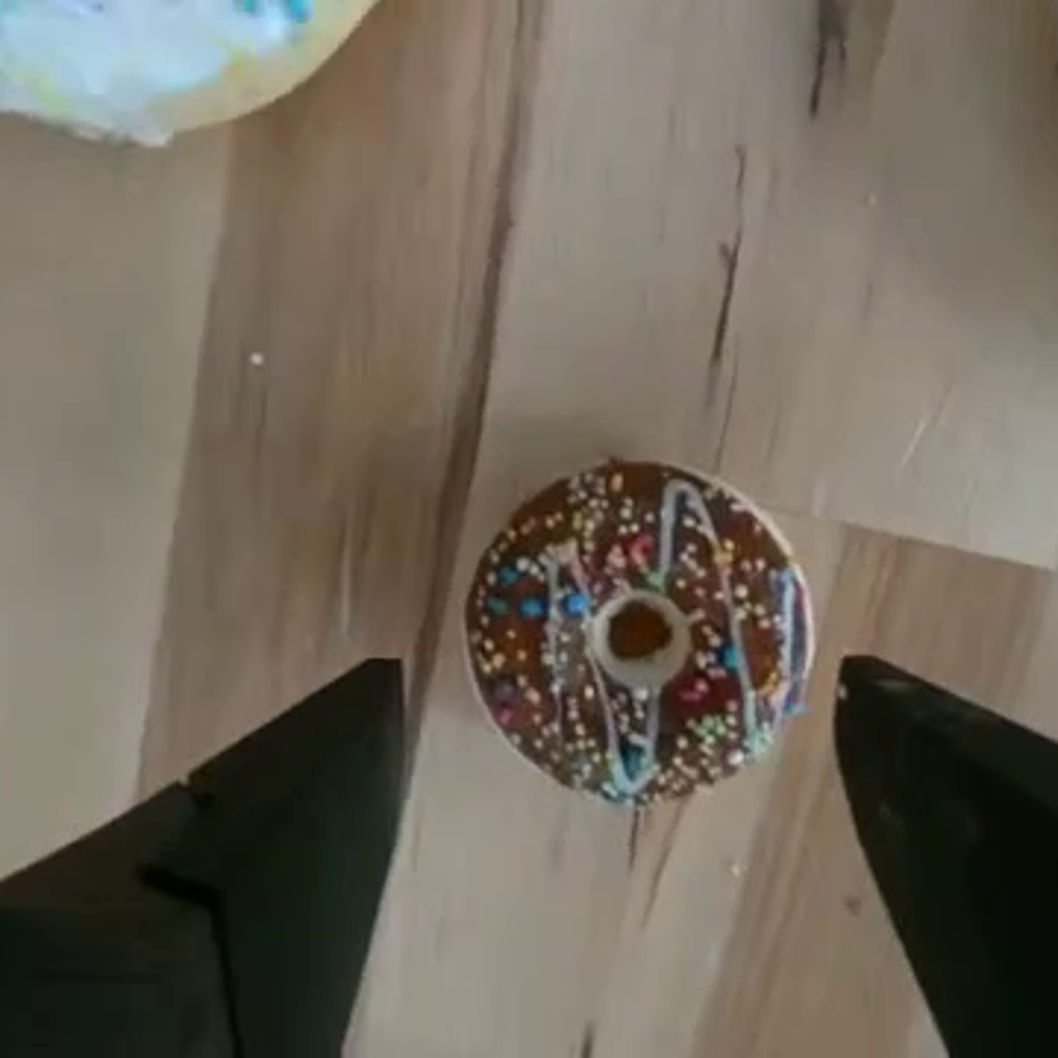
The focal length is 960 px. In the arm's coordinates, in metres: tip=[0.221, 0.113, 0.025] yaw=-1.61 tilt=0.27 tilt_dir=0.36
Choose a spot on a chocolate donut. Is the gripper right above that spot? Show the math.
Chocolate donut: pixel (639, 615)
Going straight down, the gripper lands at: (633, 654)
Offset right in the image ~ 0.001 m
Offset up in the image ~ 0.005 m
Image right, in the arm's axes = (cos(yaw), sin(yaw)) = (cos(-1.61), sin(-1.61)) = (-0.039, -0.999)
Image up, in the arm's axes = (-sin(yaw), cos(yaw)) = (0.999, -0.039)
Move = offset right * image right + offset up * image up = 0.001 * (-0.039, -0.999) + 0.005 * (0.999, -0.039) = (0.005, -0.001) m
Target = tip + move = (0.221, 0.113) + (0.005, -0.001) = (0.226, 0.112) m
Distance to move = sqrt(0.005**2 + (-0.001)**2) = 0.005 m
Lined up (within 0.02 m)? 0.005 < 0.02, so yes
